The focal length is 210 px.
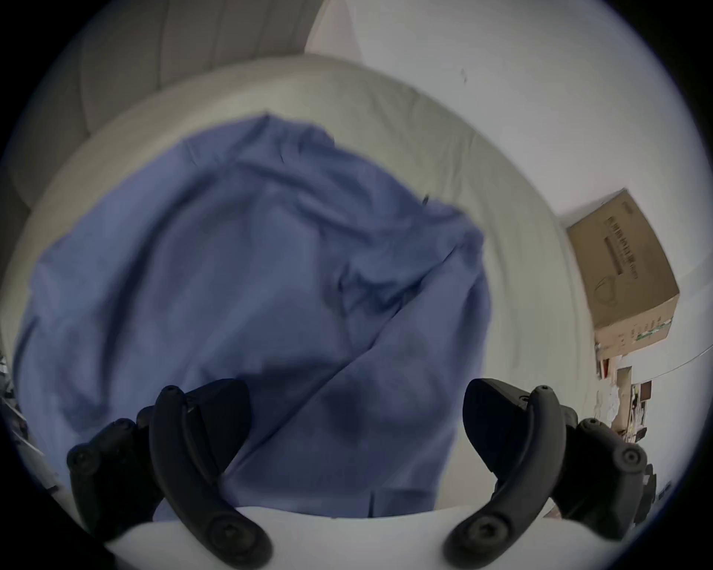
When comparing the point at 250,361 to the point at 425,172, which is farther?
the point at 425,172

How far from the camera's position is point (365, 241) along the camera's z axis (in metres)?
0.14

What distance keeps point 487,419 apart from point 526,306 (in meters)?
0.24

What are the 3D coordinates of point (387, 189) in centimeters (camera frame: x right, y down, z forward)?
(2.5, -7.9, 16.1)

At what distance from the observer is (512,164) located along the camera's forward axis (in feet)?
2.11

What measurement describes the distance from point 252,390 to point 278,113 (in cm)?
24.9

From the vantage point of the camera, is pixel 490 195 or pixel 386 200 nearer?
pixel 386 200

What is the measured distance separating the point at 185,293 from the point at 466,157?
18.51 inches

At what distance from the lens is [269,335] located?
0.10m

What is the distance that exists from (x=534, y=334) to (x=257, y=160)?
367mm

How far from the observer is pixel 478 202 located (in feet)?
0.85

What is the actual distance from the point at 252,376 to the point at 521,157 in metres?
1.07

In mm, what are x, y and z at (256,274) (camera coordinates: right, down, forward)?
(-56, -6, 108)

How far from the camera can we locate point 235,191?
119 mm

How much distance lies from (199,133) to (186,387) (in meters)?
0.20

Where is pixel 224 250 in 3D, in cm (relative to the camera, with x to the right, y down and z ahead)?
(-7.6, -2.0, 10.5)

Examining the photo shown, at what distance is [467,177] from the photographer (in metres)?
0.28

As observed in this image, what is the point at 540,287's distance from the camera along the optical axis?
277 millimetres

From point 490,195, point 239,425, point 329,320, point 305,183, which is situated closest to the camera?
point 239,425

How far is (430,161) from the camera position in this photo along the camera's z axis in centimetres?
24.2

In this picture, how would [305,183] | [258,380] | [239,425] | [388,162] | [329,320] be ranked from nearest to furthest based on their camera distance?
[239,425]
[258,380]
[329,320]
[305,183]
[388,162]

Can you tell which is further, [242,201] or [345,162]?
[345,162]

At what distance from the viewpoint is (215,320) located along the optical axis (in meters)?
0.09
